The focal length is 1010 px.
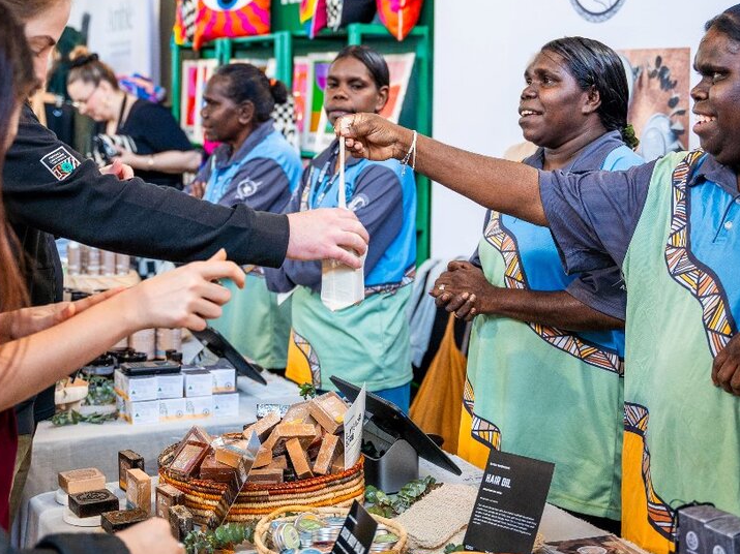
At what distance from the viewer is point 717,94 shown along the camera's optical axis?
1.95 m

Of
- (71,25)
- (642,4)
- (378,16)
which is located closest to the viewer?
(642,4)

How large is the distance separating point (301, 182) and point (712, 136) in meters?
2.12

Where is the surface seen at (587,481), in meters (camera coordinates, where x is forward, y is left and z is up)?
(2.55, -0.55, -0.52)

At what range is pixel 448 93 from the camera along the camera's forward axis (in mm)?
4621

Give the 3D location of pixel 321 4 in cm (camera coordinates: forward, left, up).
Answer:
(515, 25, 139)

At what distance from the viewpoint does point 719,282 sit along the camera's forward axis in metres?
1.91

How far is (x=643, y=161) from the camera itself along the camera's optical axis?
2.53m

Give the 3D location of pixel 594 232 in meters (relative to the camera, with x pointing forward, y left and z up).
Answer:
(2.18, -0.49, 0.10)

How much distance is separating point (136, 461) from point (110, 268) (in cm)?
270

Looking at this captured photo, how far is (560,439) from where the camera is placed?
2.57m

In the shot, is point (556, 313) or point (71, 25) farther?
point (71, 25)

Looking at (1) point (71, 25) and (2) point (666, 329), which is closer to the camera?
(2) point (666, 329)

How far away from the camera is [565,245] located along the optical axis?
88.3 inches

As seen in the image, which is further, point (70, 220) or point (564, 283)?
point (564, 283)

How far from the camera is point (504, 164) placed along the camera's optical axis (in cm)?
220

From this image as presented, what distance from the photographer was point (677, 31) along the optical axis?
330cm

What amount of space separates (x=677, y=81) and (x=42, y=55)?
223 centimetres

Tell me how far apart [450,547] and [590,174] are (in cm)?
92

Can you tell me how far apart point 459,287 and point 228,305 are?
208 centimetres

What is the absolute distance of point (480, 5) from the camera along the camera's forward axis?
437 cm

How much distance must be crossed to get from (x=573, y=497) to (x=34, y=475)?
4.50ft

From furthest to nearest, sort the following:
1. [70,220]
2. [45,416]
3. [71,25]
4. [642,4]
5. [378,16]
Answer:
[71,25] → [378,16] → [642,4] → [45,416] → [70,220]
